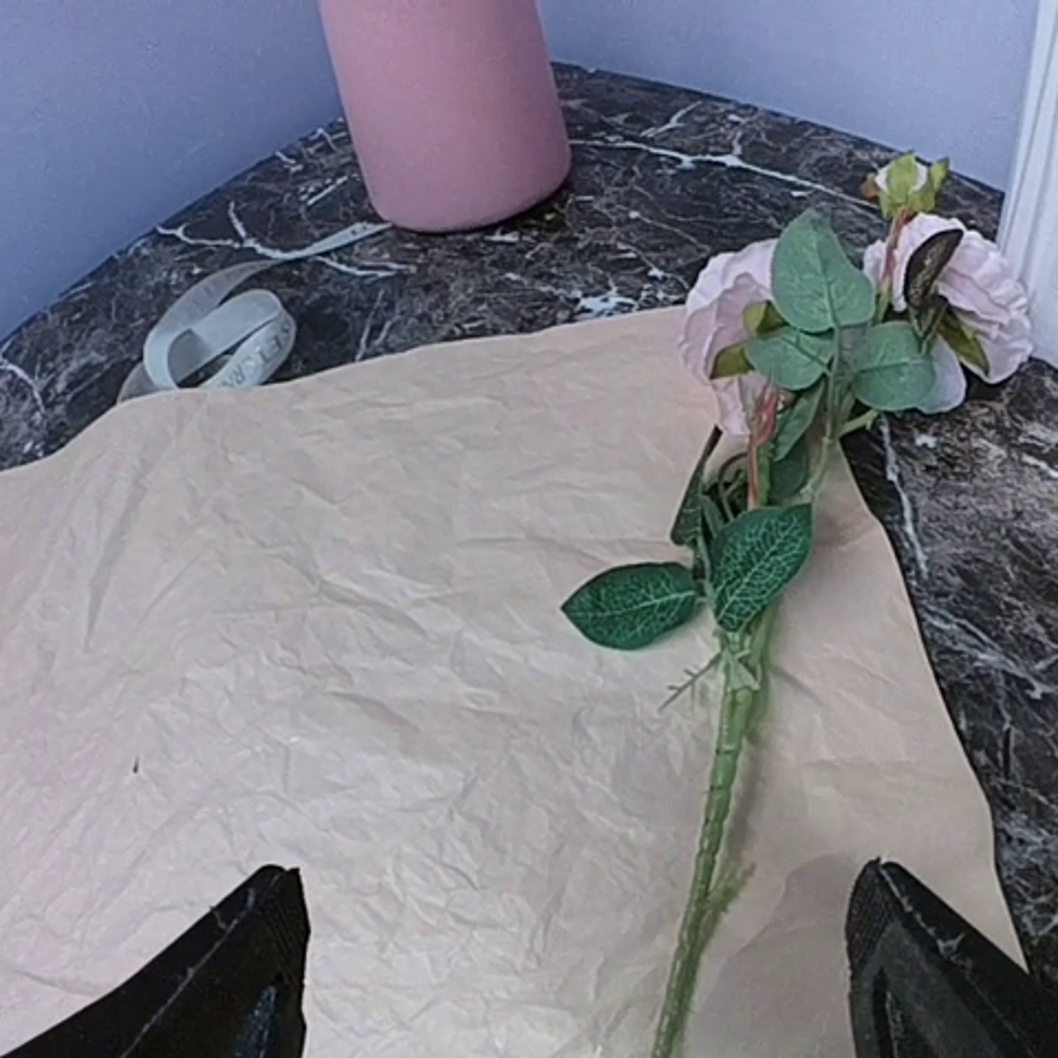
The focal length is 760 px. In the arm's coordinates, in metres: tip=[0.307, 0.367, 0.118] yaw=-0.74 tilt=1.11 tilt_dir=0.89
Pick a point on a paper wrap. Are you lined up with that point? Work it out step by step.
Paper wrap: at (221, 640)
Spot straight below the gripper: (629, 970)
Error right in the image ≈ -0.146 m
Error up in the image ≈ 0.108 m
Image right, in the arm's axes = (cos(yaw), sin(yaw)) = (cos(-0.74), sin(-0.74)) = (0.738, -0.674)
Image up, in the arm's axes = (-sin(yaw), cos(yaw)) = (0.674, 0.738)
Move = error right × image right + error up × image up = -0.146 × (0.738, -0.674) + 0.108 × (0.674, 0.738) = (-0.035, 0.178) m
Target = tip + move = (0.307, 0.367) + (-0.035, 0.178) = (0.272, 0.545) m
Distance to move = √((-0.035)² + 0.178²) = 0.181 m
Lined up (within 0.02 m)? 0.181 ≥ 0.02, so no
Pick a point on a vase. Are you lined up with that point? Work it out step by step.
Vase: at (446, 82)
Spot straight below the gripper: (629, 970)
Error right in the image ≈ -0.065 m
Error up in the image ≈ 0.354 m
Image right, in the arm's axes = (cos(yaw), sin(yaw)) = (cos(-0.74), sin(-0.74)) = (0.738, -0.674)
Image up, in the arm's axes = (-sin(yaw), cos(yaw)) = (0.674, 0.738)
Move = error right × image right + error up × image up = -0.065 × (0.738, -0.674) + 0.354 × (0.674, 0.738) = (0.191, 0.305) m
Target = tip + move = (0.307, 0.367) + (0.191, 0.305) = (0.498, 0.672) m
Distance to move = √(0.191² + 0.305²) = 0.360 m
Lined up (within 0.02 m)? 0.360 ≥ 0.02, so no
